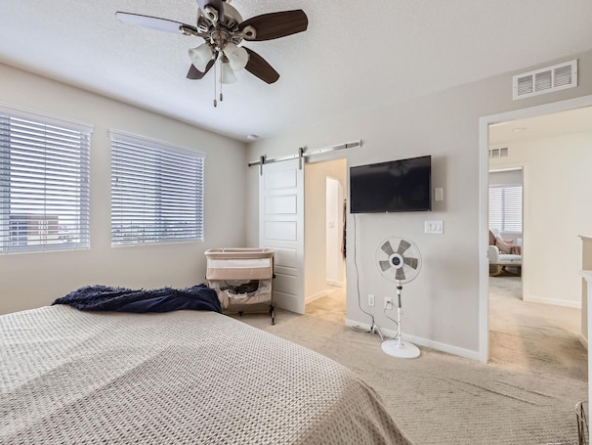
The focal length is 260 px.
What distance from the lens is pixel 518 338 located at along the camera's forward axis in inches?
105

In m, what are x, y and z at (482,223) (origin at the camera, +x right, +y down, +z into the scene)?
(1.62, 0.01, 2.26)

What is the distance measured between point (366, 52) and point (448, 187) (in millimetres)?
1392

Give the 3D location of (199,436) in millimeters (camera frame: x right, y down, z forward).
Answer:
(-228, 507, 622)

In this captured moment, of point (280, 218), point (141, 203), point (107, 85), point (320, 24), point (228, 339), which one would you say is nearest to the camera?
point (228, 339)

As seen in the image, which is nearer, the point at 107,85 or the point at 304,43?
the point at 304,43

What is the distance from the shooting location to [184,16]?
1.59 meters

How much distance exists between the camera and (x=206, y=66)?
5.68 feet

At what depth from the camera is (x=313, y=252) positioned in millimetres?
3904

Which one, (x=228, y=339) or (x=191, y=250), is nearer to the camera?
(x=228, y=339)

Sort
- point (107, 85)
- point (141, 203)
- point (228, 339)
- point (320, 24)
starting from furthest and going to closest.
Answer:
point (141, 203)
point (107, 85)
point (320, 24)
point (228, 339)

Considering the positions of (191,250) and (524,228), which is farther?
(524,228)

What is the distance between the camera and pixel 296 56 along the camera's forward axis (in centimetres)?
193

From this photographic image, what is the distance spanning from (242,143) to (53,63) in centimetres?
227

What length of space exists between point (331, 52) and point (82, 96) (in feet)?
7.72

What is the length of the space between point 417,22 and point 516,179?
5664 millimetres

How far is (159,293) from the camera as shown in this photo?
166 cm

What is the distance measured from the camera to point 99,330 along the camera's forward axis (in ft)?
4.15

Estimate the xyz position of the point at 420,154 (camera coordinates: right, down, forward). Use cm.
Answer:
(123, -68, 256)

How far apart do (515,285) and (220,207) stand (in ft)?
18.1

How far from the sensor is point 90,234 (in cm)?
253

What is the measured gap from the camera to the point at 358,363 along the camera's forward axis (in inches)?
87.9

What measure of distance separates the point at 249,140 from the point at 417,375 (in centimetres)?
351
